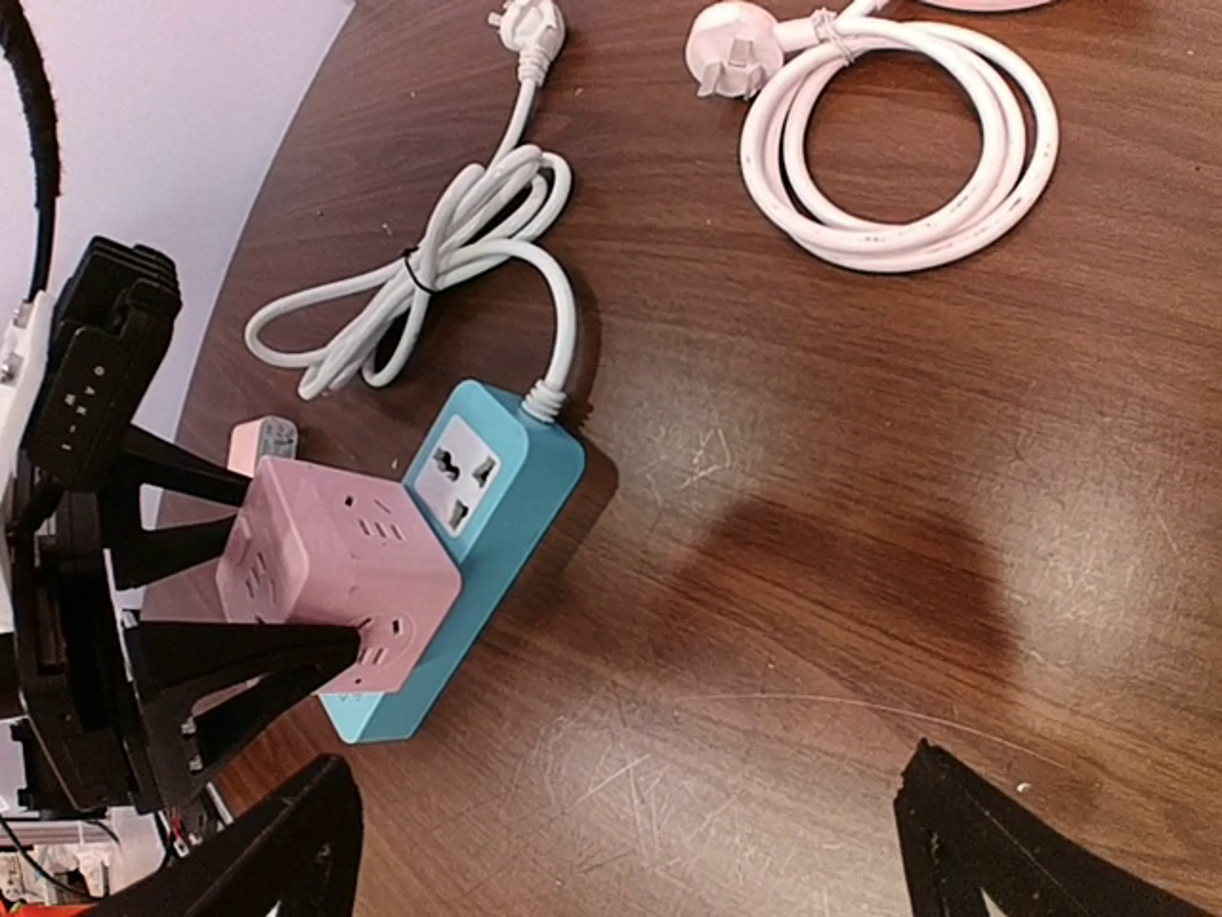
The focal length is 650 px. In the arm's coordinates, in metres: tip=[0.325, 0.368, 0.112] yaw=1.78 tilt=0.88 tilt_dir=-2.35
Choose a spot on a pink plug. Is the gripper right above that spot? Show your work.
Pink plug: pixel (333, 545)
Where the gripper would land: (820, 719)
Error right in the image ≈ -0.113 m
Error up in the image ≈ 0.052 m
Image right, in the arm's axes = (cos(yaw), sin(yaw)) = (cos(1.78), sin(1.78)) = (-0.208, 0.978)
Image up, in the arm's axes = (-sin(yaw), cos(yaw)) = (-0.978, -0.208)
Move = error right × image right + error up × image up = -0.113 × (-0.208, 0.978) + 0.052 × (-0.978, -0.208) = (-0.027, -0.121) m
Target = tip + move = (0.325, 0.368) + (-0.027, -0.121) = (0.298, 0.247) m
Distance to move = √((-0.027)² + (-0.121)²) = 0.124 m
Lined up (within 0.02 m)? 0.124 ≥ 0.02, so no
